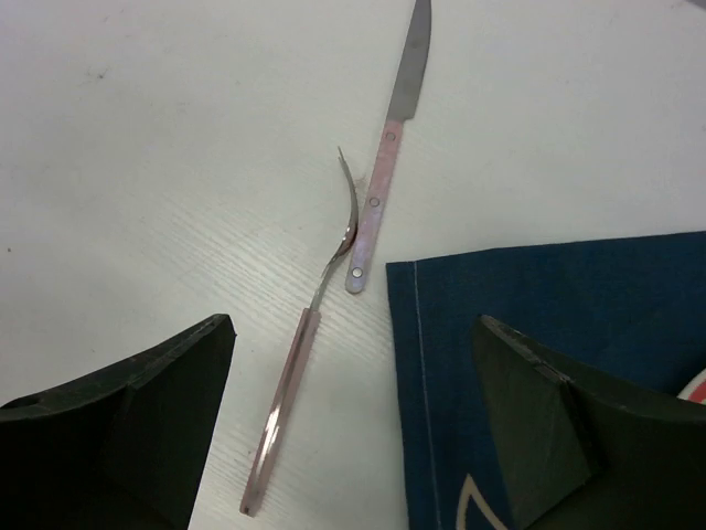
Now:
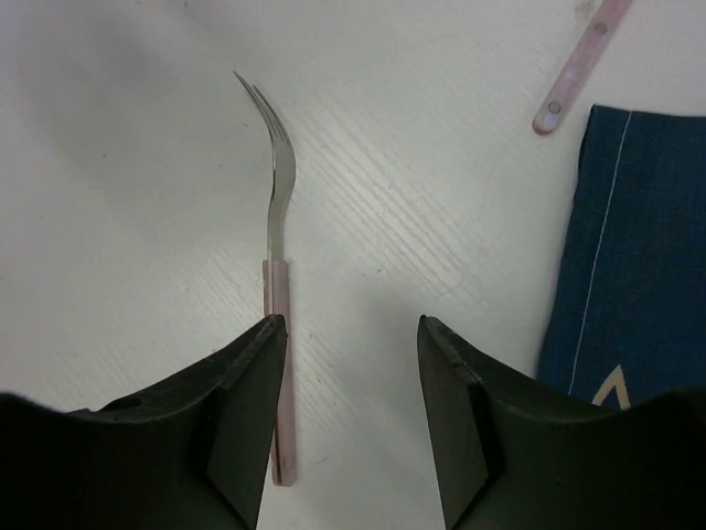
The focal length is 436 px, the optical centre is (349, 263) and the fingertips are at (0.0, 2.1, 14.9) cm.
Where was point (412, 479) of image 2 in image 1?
out of view
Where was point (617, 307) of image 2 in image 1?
[452, 425]
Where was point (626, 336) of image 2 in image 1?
[466, 448]
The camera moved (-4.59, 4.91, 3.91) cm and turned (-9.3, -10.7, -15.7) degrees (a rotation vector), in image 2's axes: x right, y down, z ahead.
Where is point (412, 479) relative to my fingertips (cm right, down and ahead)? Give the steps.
Same point in image 1: out of view, so can't triangulate
Depth ≈ 21.7 cm
Right of the camera ≈ 3.2 cm
Down from the camera ≈ 10.9 cm
From the fingertips = (right, down, depth) - fingertips = (3.2, 10.9, 21.7) - (0.0, 2.1, 14.9) = (3.2, 8.8, 6.8) cm
Is that point where the fingertips would close? no
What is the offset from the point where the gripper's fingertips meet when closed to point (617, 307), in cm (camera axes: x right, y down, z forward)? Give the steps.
Same point in image 1: (452, 425)
Lens distortion: small
With the camera's turn undone = (452, 425) rotated by (9.3, 10.7, 15.7) degrees = (495, 388)
Parallax in x = 495 - 617 = -122 px
Pixels from centre = 495 - 349 = 146 px
Depth = (focal length · move right - pixels from centre · move ahead) / parallax = (436 · (-4.59) - 146 · 3.91) / (-122) = (-2001.24 - 570.86) / (-122) = -2572.1 / (-122) = 21.1 cm
Right of the camera = (x - centre x) · depth / focal length = (617 - 349) · 21.1 / 436 = 13.0 cm
Down from the camera = (y - centre y) · depth / focal length = (307 - 263) · 21.1 / 436 = 2.1 cm
From the fingertips = (right, down, depth) - fingertips = (13.0, 2.1, 21.1) - (0.0, 2.1, 14.9) = (13.0, 0.0, 6.2) cm
Is that point where the fingertips would close? no
